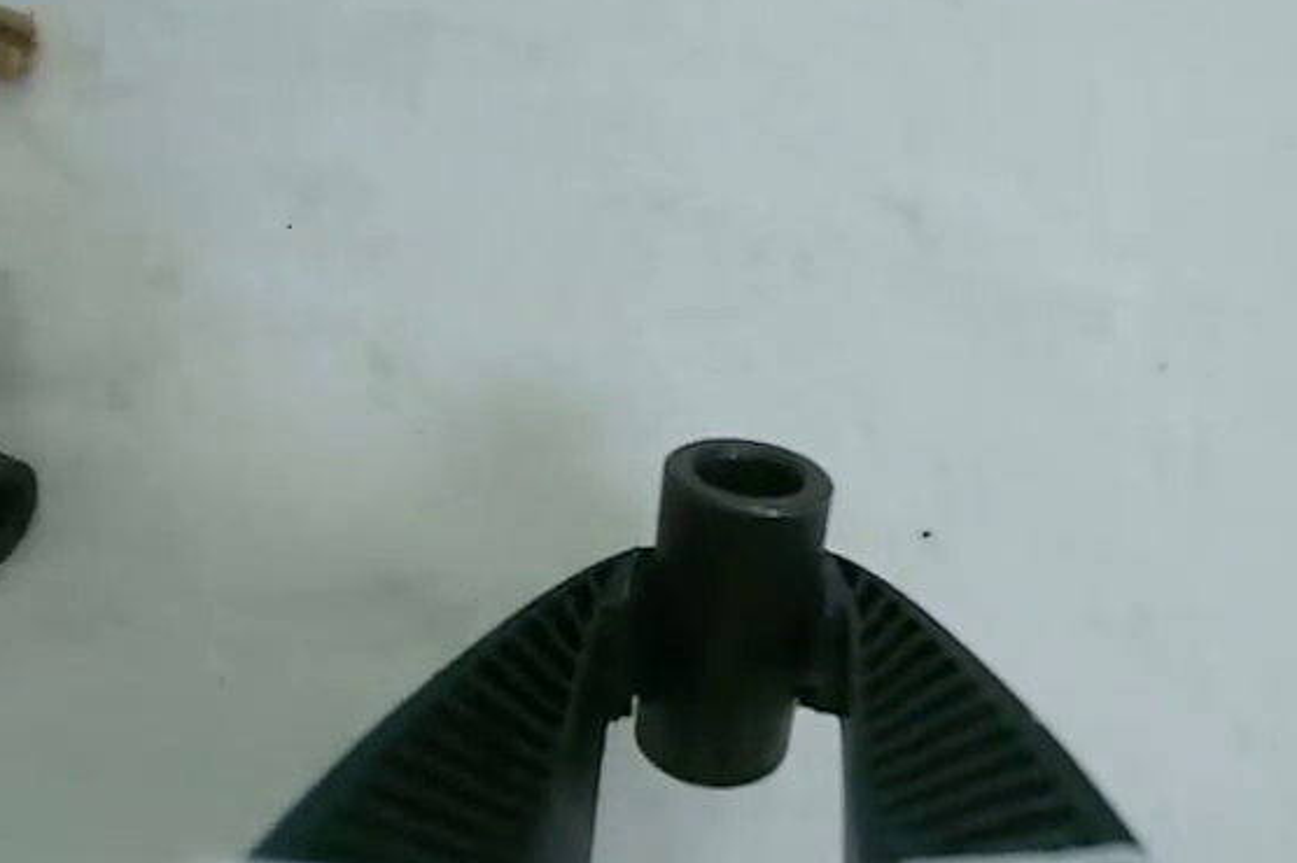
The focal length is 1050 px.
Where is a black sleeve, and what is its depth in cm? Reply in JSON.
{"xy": [742, 523], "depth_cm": 11.3}
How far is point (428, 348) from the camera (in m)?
0.164
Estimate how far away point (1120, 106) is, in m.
0.188
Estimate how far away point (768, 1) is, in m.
0.182
